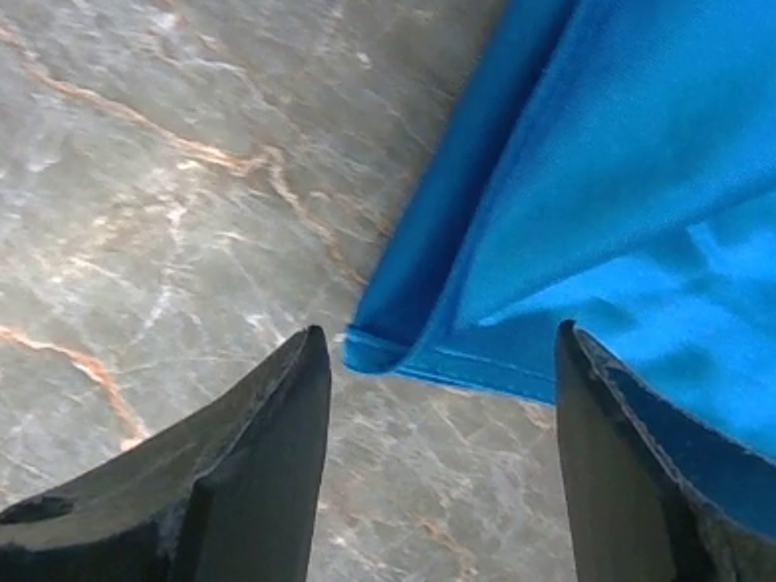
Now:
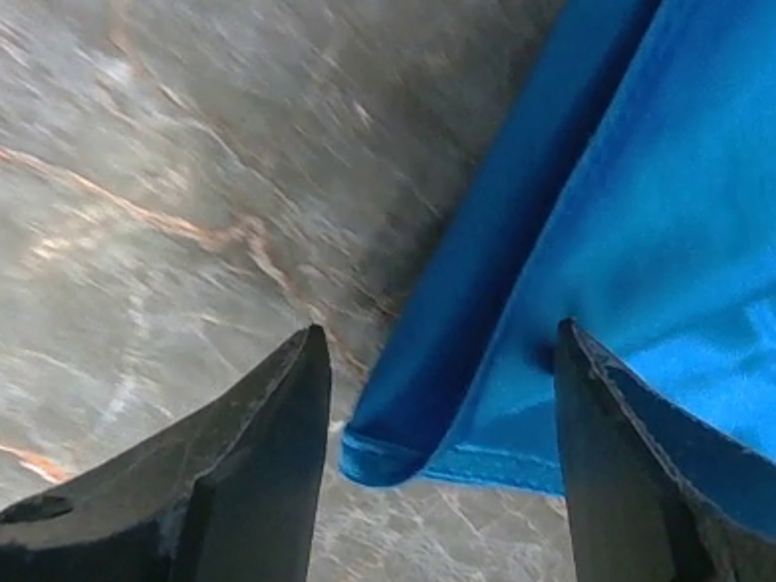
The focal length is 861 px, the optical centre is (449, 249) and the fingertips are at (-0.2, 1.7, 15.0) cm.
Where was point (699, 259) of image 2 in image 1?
[645, 184]
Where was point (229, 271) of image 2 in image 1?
[252, 194]
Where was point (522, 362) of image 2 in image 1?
[496, 278]
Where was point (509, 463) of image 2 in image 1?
[488, 369]
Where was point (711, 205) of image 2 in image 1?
[654, 136]
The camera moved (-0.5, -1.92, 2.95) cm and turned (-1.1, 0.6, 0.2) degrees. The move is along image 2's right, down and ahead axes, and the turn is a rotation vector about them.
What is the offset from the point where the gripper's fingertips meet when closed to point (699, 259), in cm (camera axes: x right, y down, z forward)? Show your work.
In image 1: (645, 184)
Lens distortion: small
Corrected for the turn = (645, 184) rotated by (1.1, -0.6, -0.2) degrees = (636, 167)
Shift in y = 167 - 259 = -92 px
Pixels from centre = 167 - 249 = -82 px
Depth = (focal length × move down - pixels from centre × move ahead) / shift = (861 × (-1.92) - (-82) × 2.95) / (-92) = (-1653.12 - (-241.9)) / (-92) = -1411.22 / (-92) = 15.3 cm
Right of the camera = (x - centre x) × depth / focal length = (699 - 449) × 15.3 / 861 = 4.4 cm
Down from the camera = (y - centre y) × depth / focal length = (259 - 249) × 15.3 / 861 = 0.2 cm
From the fingertips = (right, down, depth) - fingertips = (4.4, 0.2, 15.3) - (-0.2, 1.7, 15.0) = (4.6, -1.5, 0.3) cm
Would closing now pinch that exact spot? maybe
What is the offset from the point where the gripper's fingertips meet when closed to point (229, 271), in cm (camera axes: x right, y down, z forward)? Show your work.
In image 1: (252, 194)
Lens distortion: small
Corrected for the turn = (252, 194) rotated by (1.1, -0.6, -0.2) degrees = (242, 178)
Shift in y = 178 - 271 = -93 px
Pixels from centre = 178 - 249 = -71 px
Depth = (focal length × move down - pixels from centre × move ahead) / shift = (861 × (-1.92) - (-71) × 2.95) / (-93) = (-1653.12 - (-209.45)) / (-93) = -1443.67 / (-93) = 15.5 cm
Right of the camera = (x - centre x) × depth / focal length = (229 - 449) × 15.5 / 861 = -4.0 cm
Down from the camera = (y - centre y) × depth / focal length = (271 - 249) × 15.5 / 861 = 0.4 cm
From the fingertips = (right, down, depth) - fingertips = (-4.0, 0.4, 15.5) - (-0.2, 1.7, 15.0) = (-3.8, -1.3, 0.5) cm
Would closing now pinch that exact spot? maybe
